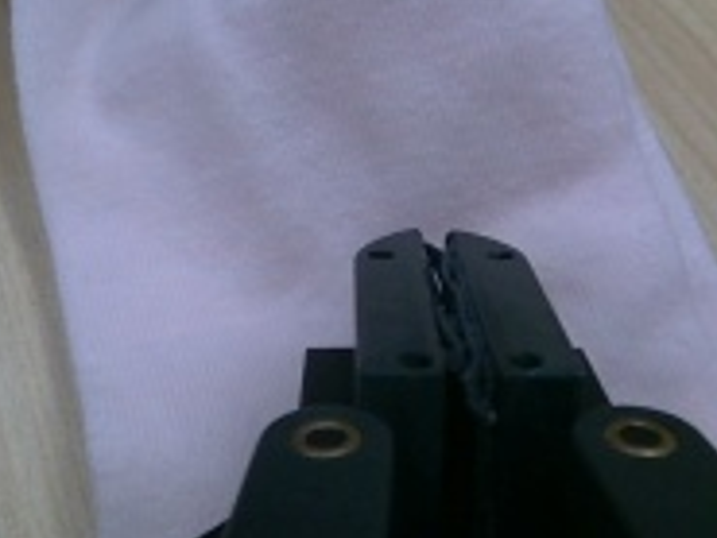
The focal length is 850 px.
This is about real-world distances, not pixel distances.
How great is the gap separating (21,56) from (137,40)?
0.065 ft

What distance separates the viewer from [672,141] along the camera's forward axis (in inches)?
5.27

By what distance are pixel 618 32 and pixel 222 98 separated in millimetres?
76

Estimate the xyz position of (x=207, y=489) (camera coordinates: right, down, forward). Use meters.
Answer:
(-0.016, 0.024, 0.093)

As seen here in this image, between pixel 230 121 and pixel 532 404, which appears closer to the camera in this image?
pixel 532 404

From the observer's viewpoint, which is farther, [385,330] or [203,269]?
[203,269]

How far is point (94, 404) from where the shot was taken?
0.102 m

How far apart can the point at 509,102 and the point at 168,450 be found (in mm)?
56

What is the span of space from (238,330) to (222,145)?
0.023m

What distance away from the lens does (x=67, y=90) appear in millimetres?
112

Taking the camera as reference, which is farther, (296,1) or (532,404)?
(296,1)

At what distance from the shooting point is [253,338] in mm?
101

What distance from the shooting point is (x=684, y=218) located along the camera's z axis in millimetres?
123

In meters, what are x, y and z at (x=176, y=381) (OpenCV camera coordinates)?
(-0.021, 0.013, 0.098)

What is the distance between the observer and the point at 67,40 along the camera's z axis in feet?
0.377

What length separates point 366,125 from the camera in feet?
0.332

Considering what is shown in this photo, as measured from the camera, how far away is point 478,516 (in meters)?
0.070
